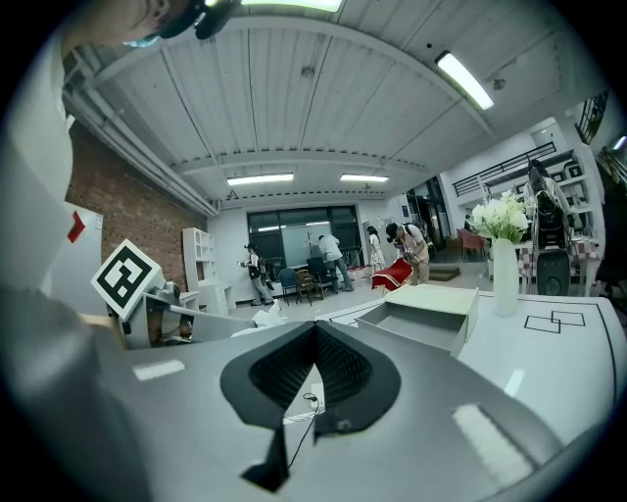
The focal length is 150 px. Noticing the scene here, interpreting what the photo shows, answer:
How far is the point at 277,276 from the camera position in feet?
13.253

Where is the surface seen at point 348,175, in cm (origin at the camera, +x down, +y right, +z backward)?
(-144.3, 62.6, -264.3)

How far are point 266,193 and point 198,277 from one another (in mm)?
2634

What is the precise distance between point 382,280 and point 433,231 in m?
4.553

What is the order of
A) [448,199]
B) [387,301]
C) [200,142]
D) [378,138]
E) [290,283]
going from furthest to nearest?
[448,199], [290,283], [378,138], [200,142], [387,301]

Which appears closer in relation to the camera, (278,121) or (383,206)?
(278,121)

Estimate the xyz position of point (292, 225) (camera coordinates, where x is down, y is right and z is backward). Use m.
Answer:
(-0.698, -0.693, -4.296)

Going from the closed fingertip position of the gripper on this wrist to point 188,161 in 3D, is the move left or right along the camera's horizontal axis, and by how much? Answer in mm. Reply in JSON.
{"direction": "left", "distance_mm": 2114}

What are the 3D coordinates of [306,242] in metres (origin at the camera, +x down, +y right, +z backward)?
(-0.202, -0.285, -4.302)

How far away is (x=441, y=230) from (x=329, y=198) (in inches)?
170.87

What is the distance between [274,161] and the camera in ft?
7.035

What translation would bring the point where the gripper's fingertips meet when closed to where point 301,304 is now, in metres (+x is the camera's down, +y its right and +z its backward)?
(1.113, -0.303, -2.907)

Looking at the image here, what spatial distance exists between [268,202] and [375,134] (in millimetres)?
3027

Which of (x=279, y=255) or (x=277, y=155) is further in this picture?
(x=279, y=255)

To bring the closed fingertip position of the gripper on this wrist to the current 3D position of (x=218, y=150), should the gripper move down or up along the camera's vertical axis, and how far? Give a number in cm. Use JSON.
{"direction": "up", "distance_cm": 159.5}

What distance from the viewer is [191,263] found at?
7.632ft

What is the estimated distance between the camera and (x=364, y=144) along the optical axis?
2226 millimetres

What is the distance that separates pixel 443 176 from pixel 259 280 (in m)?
6.953

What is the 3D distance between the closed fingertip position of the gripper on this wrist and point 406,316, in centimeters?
39.1

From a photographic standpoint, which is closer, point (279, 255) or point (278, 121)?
point (278, 121)

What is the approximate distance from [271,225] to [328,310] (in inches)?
113.28

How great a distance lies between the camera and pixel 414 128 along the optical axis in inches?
68.49

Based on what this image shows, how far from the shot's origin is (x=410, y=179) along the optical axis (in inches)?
133.68

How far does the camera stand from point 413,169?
9.174 feet

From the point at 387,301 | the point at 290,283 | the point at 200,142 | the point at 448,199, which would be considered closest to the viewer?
the point at 387,301

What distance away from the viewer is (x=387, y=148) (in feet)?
7.649

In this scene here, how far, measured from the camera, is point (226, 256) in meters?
3.560
